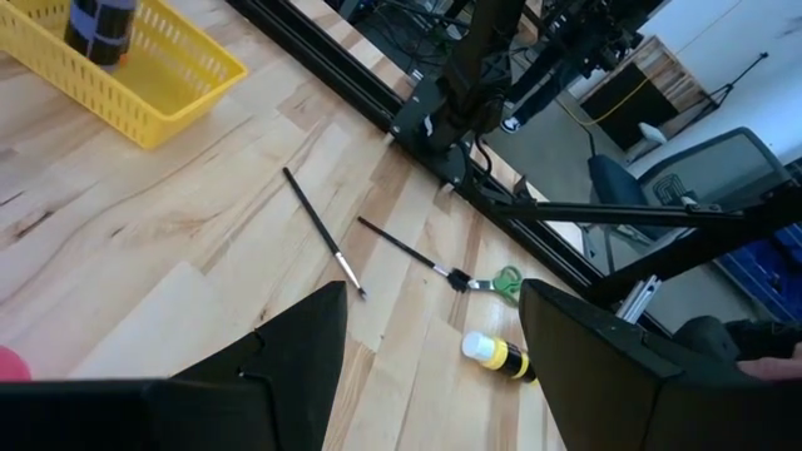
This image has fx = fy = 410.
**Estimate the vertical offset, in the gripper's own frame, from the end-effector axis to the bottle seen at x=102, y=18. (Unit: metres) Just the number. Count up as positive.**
0.101

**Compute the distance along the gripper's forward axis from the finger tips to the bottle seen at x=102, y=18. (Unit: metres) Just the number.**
0.236

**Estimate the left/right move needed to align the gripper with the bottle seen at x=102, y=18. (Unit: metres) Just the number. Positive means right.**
-0.235

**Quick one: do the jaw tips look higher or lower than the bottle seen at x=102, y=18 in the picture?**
lower

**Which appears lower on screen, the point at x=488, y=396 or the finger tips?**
the point at x=488, y=396

